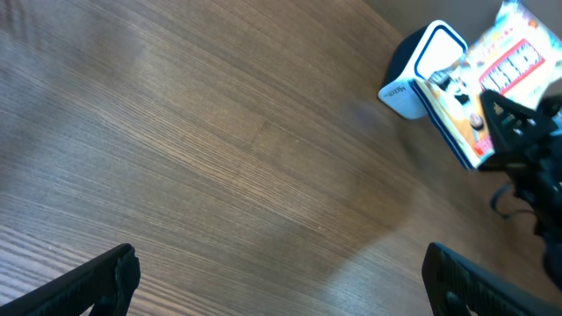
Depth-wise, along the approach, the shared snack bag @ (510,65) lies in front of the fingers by 29.4 cm.
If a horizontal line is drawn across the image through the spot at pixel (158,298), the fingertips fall above it.
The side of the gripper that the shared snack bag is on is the right.
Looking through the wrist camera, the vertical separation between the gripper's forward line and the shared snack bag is 2.3 cm up.
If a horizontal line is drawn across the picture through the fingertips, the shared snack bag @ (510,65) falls above it.
